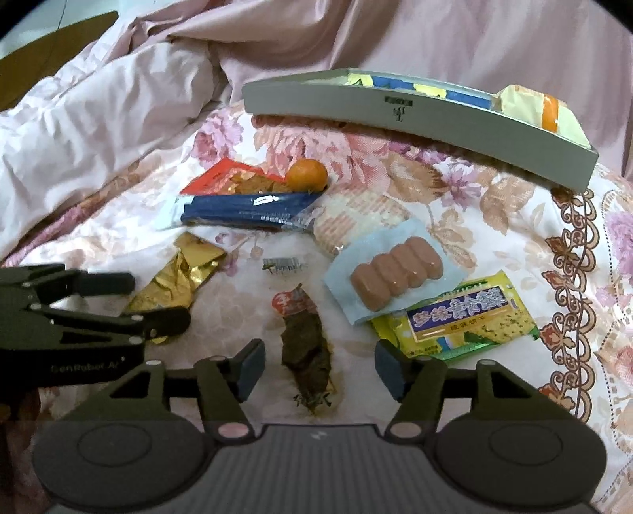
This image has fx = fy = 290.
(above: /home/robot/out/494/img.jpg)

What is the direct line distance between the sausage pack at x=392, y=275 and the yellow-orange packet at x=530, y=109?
18.2 centimetres.
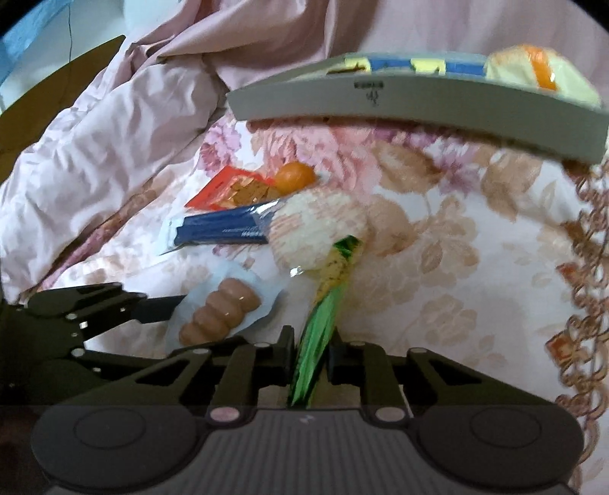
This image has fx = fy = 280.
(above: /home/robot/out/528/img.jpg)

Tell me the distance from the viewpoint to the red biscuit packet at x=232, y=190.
31.3 centimetres.
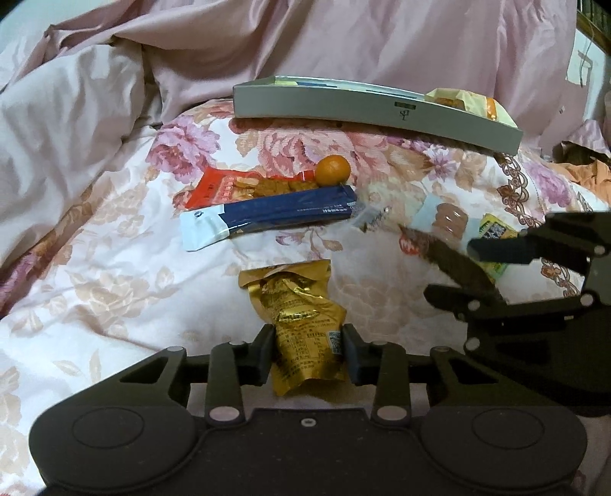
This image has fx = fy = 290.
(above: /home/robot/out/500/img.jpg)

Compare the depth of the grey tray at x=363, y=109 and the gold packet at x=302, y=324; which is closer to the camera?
The gold packet.
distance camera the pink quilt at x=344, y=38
46.9 centimetres.
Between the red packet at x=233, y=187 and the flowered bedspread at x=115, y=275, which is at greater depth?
The red packet.
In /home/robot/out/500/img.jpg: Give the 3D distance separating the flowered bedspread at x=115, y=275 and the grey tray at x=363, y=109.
28.5 centimetres.
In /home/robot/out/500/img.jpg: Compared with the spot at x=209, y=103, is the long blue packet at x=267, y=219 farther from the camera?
No.
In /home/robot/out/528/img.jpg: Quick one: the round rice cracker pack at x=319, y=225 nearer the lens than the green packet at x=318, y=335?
No.
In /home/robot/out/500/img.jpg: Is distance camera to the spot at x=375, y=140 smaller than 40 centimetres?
Yes.
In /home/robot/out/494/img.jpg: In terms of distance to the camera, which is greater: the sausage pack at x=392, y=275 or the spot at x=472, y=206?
The spot at x=472, y=206.
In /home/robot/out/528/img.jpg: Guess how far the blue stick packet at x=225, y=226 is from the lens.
25.0 centimetres.
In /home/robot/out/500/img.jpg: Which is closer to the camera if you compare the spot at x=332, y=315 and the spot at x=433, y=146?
The spot at x=332, y=315.
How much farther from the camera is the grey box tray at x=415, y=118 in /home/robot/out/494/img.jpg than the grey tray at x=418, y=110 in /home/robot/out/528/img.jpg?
4.1 centimetres.
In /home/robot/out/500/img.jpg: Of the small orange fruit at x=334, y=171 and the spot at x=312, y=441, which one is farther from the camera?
The small orange fruit at x=334, y=171.
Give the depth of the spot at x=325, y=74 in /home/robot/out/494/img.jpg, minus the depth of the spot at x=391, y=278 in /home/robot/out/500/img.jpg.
17.1 centimetres.
